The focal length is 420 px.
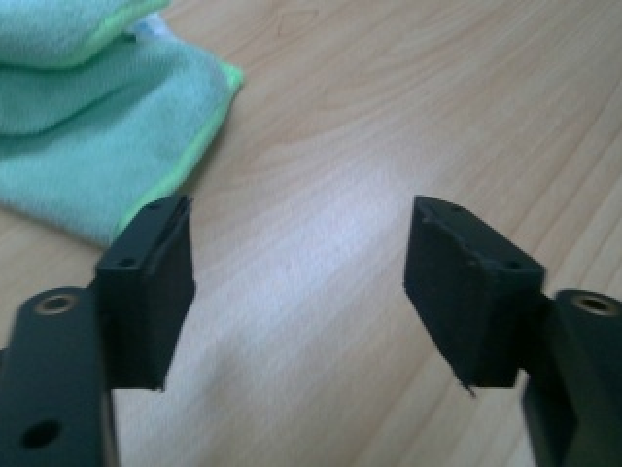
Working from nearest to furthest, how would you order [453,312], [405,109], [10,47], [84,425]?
[84,425] < [453,312] < [10,47] < [405,109]

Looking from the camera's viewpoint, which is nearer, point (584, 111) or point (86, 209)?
point (86, 209)

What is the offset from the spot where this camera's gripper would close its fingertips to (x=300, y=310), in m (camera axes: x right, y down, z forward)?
(-0.004, 0.026, 0.045)

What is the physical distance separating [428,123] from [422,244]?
122 mm

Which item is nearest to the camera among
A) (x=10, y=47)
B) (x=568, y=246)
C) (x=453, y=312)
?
(x=453, y=312)

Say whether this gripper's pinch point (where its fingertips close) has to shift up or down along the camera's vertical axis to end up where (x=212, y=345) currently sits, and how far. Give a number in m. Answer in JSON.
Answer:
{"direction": "down", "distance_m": 0.038}

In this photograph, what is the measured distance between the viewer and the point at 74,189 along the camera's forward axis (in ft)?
0.518

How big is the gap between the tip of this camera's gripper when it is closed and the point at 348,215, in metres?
0.069

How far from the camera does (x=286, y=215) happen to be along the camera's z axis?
0.175 metres

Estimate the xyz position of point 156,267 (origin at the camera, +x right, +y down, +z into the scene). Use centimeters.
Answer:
(-3.0, 0.7, 7.8)

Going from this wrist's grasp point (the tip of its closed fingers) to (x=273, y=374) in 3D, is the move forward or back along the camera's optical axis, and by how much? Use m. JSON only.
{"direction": "forward", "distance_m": 0.033}

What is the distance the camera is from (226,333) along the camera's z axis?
150mm

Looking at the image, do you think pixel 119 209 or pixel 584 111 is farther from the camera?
pixel 584 111

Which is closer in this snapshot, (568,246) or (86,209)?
(86,209)

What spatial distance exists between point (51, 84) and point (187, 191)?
7.0 cm

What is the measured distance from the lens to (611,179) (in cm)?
20.3

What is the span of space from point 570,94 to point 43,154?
25.4cm

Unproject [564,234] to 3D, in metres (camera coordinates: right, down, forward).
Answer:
(0.106, 0.000, 0.186)

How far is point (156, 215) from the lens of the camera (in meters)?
0.094

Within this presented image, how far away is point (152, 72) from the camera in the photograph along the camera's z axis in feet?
0.595

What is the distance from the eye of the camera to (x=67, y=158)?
0.543 feet

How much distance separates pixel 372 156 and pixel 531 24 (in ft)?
0.467

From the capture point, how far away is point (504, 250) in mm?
84

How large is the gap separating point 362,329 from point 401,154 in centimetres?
8.5

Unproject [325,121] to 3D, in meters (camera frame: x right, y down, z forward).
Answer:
(0.006, -0.053, 0.202)

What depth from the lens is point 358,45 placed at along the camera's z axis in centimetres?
23.0
